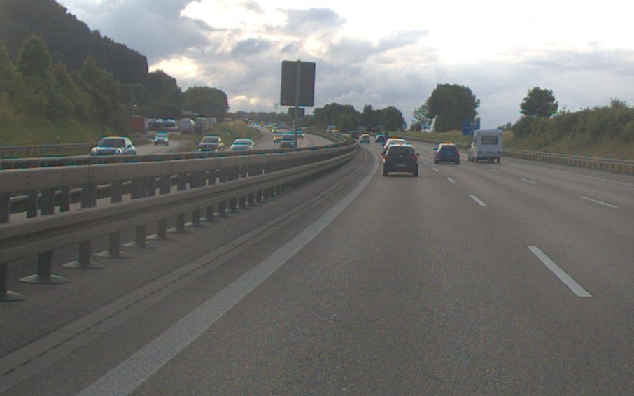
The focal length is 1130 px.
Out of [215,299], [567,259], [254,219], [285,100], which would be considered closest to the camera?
[215,299]

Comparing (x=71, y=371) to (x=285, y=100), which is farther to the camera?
(x=285, y=100)

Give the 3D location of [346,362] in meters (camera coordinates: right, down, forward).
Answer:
(0.21, 1.09, 7.99)

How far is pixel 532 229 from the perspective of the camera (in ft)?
66.3

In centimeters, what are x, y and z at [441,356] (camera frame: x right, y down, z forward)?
(89, 109, 812)

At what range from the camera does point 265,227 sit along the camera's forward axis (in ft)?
66.4

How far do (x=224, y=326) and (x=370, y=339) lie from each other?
1248mm

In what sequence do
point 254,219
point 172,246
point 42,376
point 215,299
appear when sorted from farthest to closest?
point 254,219 > point 172,246 > point 215,299 > point 42,376

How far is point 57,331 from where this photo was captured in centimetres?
922

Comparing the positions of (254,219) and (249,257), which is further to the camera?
(254,219)

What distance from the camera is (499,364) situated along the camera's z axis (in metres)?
7.75

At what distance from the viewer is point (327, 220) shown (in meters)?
22.7

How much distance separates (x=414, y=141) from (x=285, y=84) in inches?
401

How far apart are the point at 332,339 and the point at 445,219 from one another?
14.3 metres

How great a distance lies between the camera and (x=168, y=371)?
773 cm

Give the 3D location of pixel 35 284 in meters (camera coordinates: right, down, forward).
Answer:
(-2.78, 0.81, 11.76)

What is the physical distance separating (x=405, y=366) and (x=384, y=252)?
26.9 feet

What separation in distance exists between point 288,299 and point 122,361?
10.6ft

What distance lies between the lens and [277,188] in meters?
30.9

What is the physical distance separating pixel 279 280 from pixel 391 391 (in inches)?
221

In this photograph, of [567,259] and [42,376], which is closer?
[42,376]

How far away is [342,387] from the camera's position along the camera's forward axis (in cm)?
712

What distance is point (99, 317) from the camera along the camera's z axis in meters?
9.89
